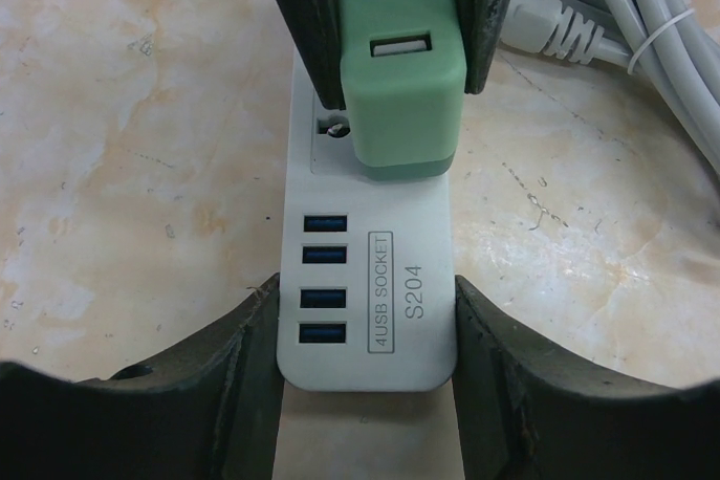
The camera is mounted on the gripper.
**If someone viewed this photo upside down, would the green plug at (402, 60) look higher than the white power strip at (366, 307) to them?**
no

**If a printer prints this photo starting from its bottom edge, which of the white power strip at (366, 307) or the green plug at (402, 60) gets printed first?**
the white power strip

